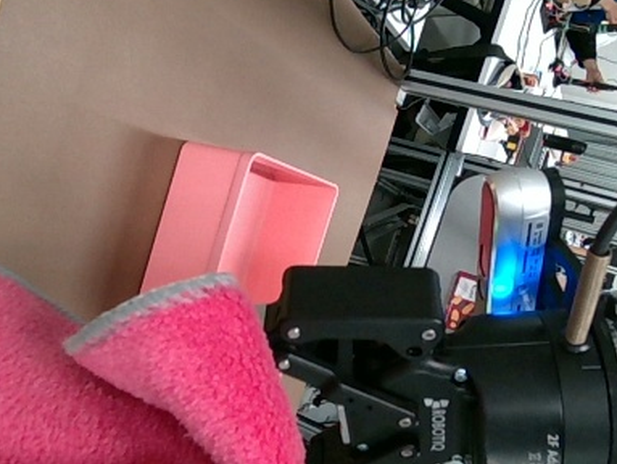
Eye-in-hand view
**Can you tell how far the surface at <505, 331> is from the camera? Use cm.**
29.2 centimeters.

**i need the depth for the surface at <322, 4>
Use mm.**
925 millimeters.

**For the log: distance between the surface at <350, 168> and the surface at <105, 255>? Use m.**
0.597 meters.

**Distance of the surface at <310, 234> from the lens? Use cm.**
93.0 centimeters.

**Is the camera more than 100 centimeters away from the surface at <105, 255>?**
No.

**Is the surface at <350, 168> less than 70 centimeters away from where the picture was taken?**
No.

